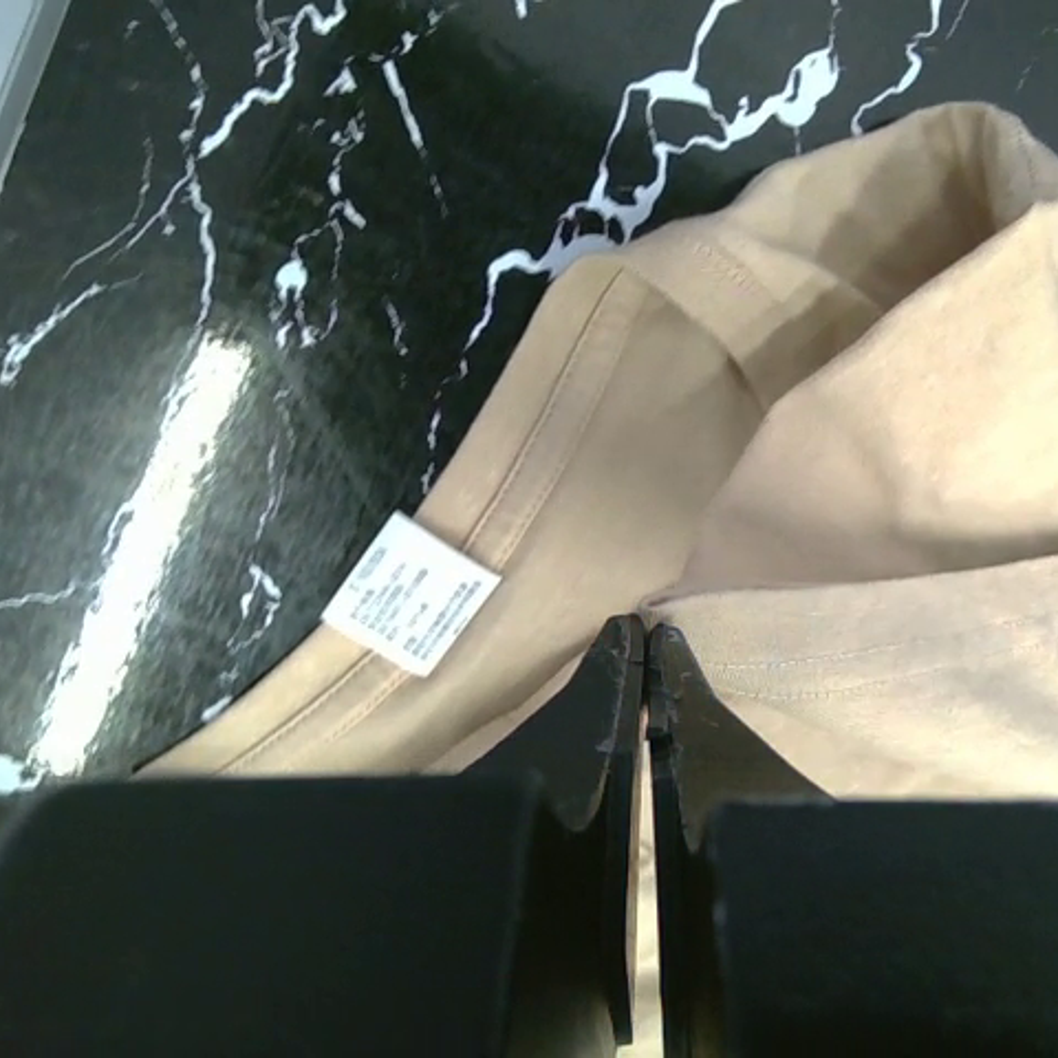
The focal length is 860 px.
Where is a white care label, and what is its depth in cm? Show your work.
Position in the image: (415, 594)
Edge pixels: (373, 649), (448, 545)
Size in the image = sqrt((448 - 373)**2 + (649 - 545)**2) = 128 px
Real size ~ 3.1 cm
Depth = focal length * real size / size in the image = 860 * 3.1 / 128 = 20.8 cm
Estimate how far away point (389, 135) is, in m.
0.185
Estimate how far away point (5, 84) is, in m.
0.162
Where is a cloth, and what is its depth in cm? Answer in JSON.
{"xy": [801, 424], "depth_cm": 21.4}
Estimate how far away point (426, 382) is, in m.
0.200
